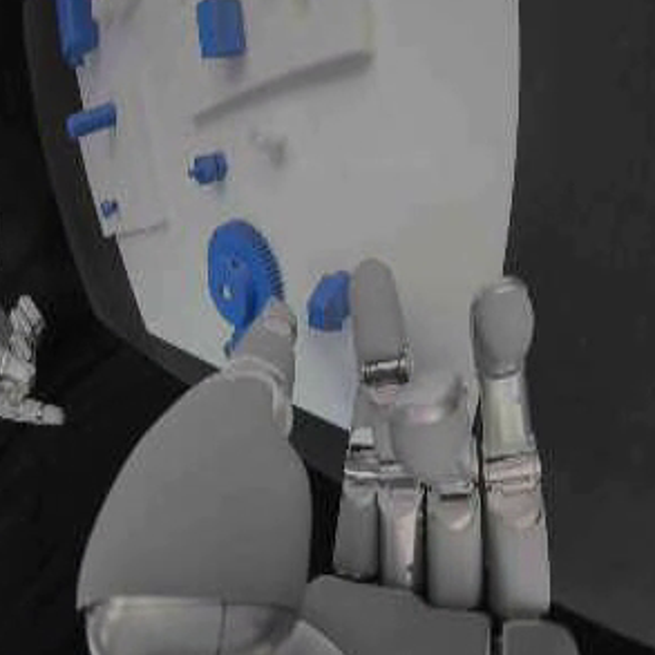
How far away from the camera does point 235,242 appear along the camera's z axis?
0.18 meters

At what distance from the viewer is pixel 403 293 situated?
146 millimetres

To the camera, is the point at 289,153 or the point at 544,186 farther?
the point at 289,153

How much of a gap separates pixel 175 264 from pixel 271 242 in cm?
12.7

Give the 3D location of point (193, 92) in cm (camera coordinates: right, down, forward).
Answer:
(-7.5, -11.1, 15.3)

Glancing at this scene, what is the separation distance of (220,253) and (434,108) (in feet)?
0.45

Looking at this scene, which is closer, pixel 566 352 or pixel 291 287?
pixel 566 352

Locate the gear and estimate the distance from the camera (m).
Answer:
(244, 271), 0.179 m

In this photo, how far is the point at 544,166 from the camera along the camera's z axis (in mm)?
95

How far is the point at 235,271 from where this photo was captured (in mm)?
181

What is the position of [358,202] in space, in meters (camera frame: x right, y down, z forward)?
(0.014, -0.047, 0.140)

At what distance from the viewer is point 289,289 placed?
186 mm

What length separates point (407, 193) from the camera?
0.414 ft

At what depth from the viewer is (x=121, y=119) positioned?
0.20 meters

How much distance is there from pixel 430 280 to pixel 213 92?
5.33 inches

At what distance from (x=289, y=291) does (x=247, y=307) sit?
27mm

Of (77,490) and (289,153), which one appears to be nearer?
(289,153)

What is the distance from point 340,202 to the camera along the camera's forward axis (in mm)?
145
